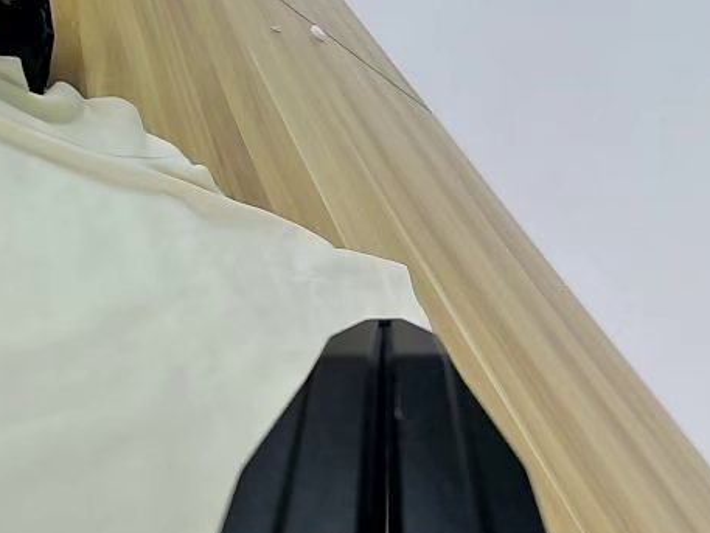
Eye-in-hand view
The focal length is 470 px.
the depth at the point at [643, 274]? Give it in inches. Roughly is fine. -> Approx. 23 inches
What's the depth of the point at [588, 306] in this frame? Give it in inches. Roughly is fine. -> Approx. 25 inches
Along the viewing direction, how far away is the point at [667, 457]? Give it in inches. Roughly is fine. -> Approx. 20 inches
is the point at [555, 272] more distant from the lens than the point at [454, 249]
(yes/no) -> Yes
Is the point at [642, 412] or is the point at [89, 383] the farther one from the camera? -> The point at [642, 412]
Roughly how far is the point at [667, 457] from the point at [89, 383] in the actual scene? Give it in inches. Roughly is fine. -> Approx. 22 inches
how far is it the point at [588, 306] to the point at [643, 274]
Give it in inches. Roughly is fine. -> Approx. 3 inches
